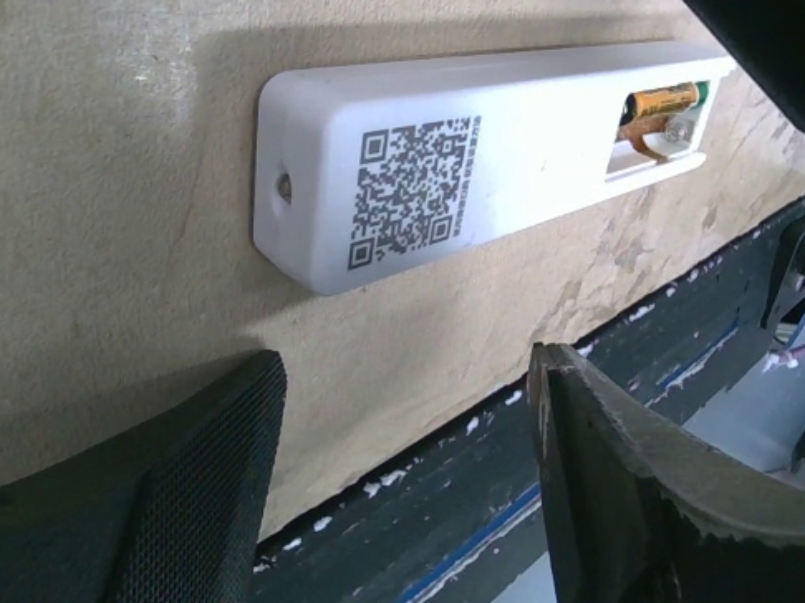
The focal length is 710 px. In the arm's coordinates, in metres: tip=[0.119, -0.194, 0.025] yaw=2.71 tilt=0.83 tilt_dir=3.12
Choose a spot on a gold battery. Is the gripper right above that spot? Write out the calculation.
Gold battery: pixel (661, 103)
Where the gripper would land: (350, 309)
Gap right in the picture ≈ 0.090 m
Gap up in the picture ≈ 0.032 m
Picture right, in the arm's axes = (cos(yaw), sin(yaw)) = (cos(2.71), sin(2.71)) = (-0.908, 0.418)
Picture up, in the arm's axes = (-sin(yaw), cos(yaw)) = (-0.418, -0.908)
Move = gap right × picture right + gap up × picture up = 0.090 × (-0.908, 0.418) + 0.032 × (-0.418, -0.908) = (-0.095, 0.009) m
Goal = tip + move = (0.119, -0.194) + (-0.095, 0.009) = (0.024, -0.185) m
Length of the move = √((-0.095)² + 0.009²) = 0.095 m
Lined up (within 0.02 m)? 0.095 ≥ 0.02, so no
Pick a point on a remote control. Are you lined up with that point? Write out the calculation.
Remote control: pixel (436, 173)
Where the gripper would land: (350, 309)
Gap right in the picture ≈ 0.004 m
Gap up in the picture ≈ 0.041 m
Picture right, in the arm's axes = (cos(yaw), sin(yaw)) = (cos(2.71), sin(2.71)) = (-0.908, 0.418)
Picture up, in the arm's axes = (-sin(yaw), cos(yaw)) = (-0.418, -0.908)
Move = gap right × picture right + gap up × picture up = 0.004 × (-0.908, 0.418) + 0.041 × (-0.418, -0.908) = (-0.021, -0.036) m
Goal = tip + move = (0.119, -0.194) + (-0.021, -0.036) = (0.098, -0.230) m
Length of the move = √((-0.021)² + (-0.036)²) = 0.042 m
Lined up (within 0.02 m)? 0.042 ≥ 0.02, so no
